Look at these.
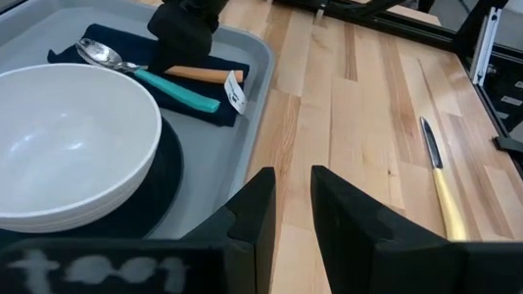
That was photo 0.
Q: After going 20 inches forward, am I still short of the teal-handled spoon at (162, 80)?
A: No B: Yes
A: A
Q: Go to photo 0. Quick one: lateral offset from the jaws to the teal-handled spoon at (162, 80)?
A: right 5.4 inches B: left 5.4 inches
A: B
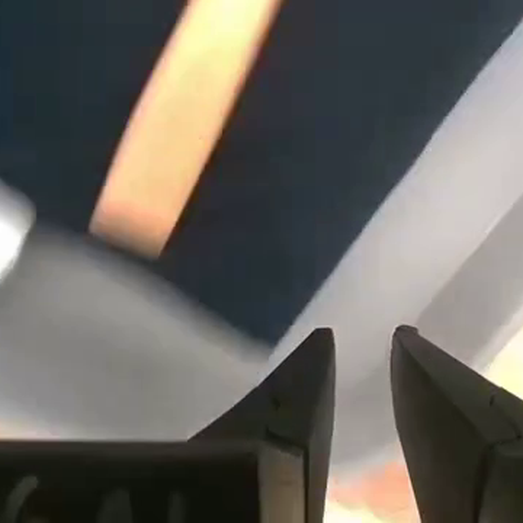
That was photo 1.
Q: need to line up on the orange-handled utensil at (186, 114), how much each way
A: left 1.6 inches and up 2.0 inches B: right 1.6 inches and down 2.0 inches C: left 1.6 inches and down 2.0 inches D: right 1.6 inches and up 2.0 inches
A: A
